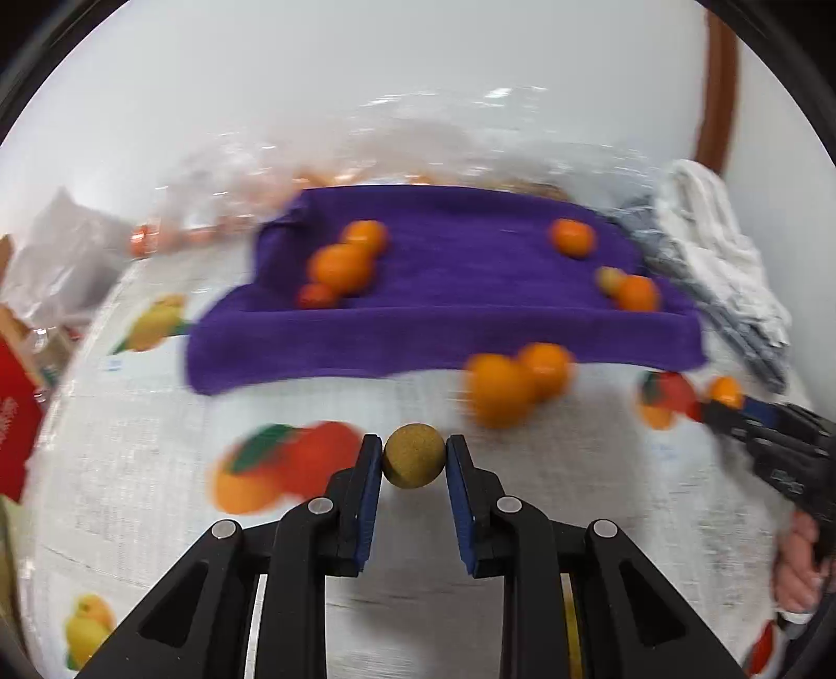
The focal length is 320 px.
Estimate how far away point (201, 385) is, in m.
0.155
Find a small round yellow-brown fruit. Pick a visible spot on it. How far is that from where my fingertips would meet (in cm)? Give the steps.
Where the fingertips would meet: at (412, 446), depth ≈ 13.1 cm
Small round yellow-brown fruit: at (414, 463), depth ≈ 10.9 cm
Ahead = object depth - fingertip depth = 10.9 - 13.1 = -2.2 cm
Right of the fingertips ≈ 0.1 cm
Down from the fingertips ≈ 0.0 cm
Total distance = √(ahead² + right² + down²) = √((-2.2)² + 0.1² + 0.0²) = 2.2 cm
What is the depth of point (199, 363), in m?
0.152
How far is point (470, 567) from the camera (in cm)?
6.7
